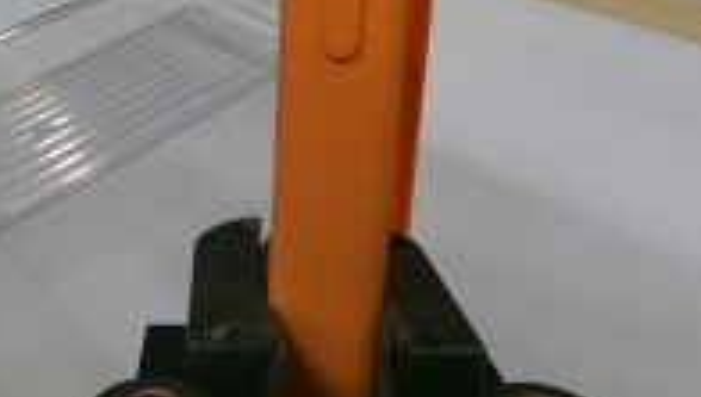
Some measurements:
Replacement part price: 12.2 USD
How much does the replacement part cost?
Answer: The replacement part costs 12.2 USD.
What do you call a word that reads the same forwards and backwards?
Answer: A word that reads the same in both directions is called a palindrome.
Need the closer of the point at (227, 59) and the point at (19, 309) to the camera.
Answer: The point at (19, 309)
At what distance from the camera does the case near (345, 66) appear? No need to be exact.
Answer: 7 cm
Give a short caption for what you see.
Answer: Orange object between dark gripper jaws
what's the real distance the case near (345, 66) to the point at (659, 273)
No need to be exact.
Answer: 22 cm
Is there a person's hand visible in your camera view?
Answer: No, there isn't a hand in view.
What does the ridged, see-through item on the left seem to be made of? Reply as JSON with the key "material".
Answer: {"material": "clear plastic"}
